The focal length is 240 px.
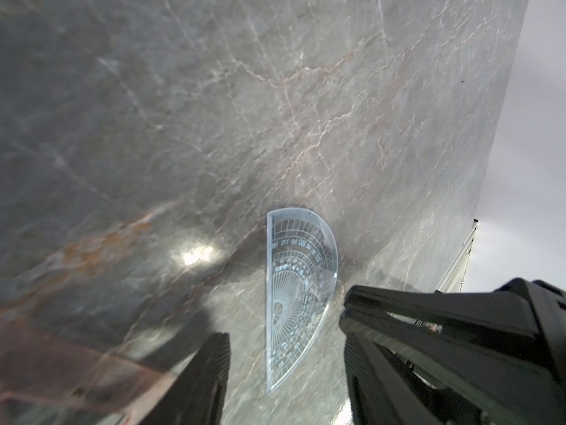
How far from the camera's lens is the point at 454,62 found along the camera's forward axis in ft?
0.65

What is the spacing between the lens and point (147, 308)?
0.261 feet

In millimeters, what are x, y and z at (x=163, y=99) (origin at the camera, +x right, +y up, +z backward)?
(-34, 30, -67)

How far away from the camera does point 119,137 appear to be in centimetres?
6.2

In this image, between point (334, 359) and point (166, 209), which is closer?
point (166, 209)

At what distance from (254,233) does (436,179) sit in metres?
0.23

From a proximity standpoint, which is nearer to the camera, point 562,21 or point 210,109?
point 210,109

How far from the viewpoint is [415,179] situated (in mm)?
206

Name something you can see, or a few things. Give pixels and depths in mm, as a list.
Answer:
- bluish protractor (299, 293): 135 mm

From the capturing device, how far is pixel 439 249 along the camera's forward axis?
334 mm

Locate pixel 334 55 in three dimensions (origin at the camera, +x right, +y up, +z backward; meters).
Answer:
(0.023, 0.065, -0.105)

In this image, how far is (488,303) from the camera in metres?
0.10

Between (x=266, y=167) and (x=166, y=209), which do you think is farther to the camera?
(x=266, y=167)

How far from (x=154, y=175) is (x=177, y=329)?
5.4 cm

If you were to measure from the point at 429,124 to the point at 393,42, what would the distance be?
0.292 ft

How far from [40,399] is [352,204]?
0.15 metres

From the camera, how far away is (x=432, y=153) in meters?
0.22

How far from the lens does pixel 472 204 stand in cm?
40.8
